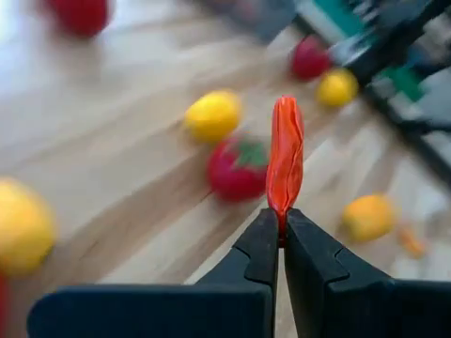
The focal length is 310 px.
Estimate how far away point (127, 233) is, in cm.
24.8
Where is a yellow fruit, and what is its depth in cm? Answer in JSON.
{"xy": [2, 222], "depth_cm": 17.2}
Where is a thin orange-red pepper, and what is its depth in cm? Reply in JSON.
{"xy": [284, 176], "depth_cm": 10.9}
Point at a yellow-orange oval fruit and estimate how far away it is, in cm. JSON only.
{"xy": [367, 217], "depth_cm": 35.5}
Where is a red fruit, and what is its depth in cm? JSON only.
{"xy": [238, 163], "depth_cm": 27.0}
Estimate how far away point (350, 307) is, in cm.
4.8
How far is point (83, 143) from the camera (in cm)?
27.0
